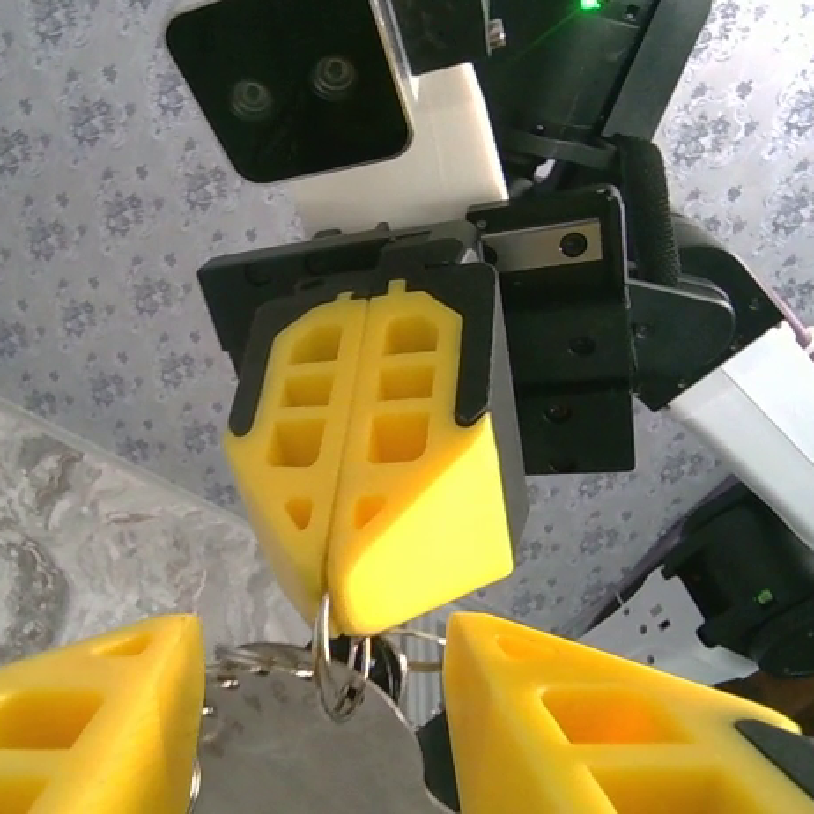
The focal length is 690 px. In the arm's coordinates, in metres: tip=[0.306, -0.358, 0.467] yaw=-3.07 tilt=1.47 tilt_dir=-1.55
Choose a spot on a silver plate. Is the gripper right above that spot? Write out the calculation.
Silver plate: pixel (358, 753)
Spot straight below the gripper: below the image
Error right in the image ≈ 0.023 m
Error up in the image ≈ 0.008 m
Image right, in the arm's axes = (cos(yaw), sin(yaw)) = (cos(-3.07), sin(-3.07)) = (-0.997, -0.072)
Image up, in the arm's axes = (-sin(yaw), cos(yaw)) = (0.072, -0.997)
Move = error right * image right + error up * image up = 0.023 * (-0.997, -0.072) + 0.008 * (0.072, -0.997) = (-0.022, -0.010) m
New position = tip + move = (0.306, -0.358) + (-0.022, -0.010) = (0.284, -0.368) m
Length of the move = sqrt((-0.022)^2 + (-0.010)^2) = 0.024 m
Lined up (within 0.02 m)? 0.024 >= 0.02, so no
